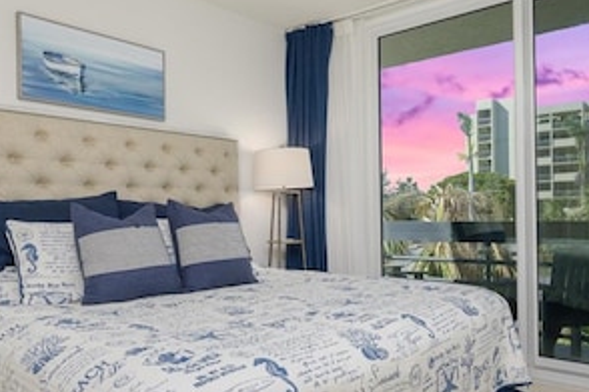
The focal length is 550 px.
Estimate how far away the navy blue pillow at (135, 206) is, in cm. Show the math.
Edge pixels: (118, 208), (166, 209)
Physical size ≈ 24.8 cm
Size in pixels = √((166 − 118)² + (209 − 208)²) = 48 px
Distance from the camera = focal length × physical size / size in pixels = 550 × 24.8 / 48 = 284.2 cm
